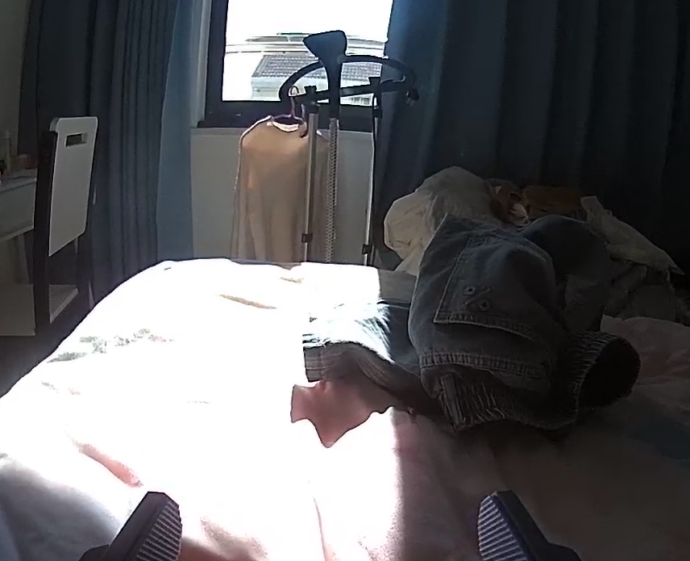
Seen from the camera, the surface at <239, 452> lies at a depth of 0.374 m.
Out of the surface at <55, 542> and the surface at <646, 477>, the one further from the camera is the surface at <646, 477>.
Weighing the surface at <504, 67> against the surface at <157, 282> for camera distance, the nearer is the surface at <157, 282>.
In camera coordinates, the surface at <5, 152> has a depth of 1.406 m.
The 3D distance between the surface at <157, 282> and the surface at <504, 67> comes to 1.410 m.
The depth at the surface at <324, 122> is 1.572 m.
Taking depth into account, the surface at <646, 477> and the surface at <239, 452> are 0.391 m apart.
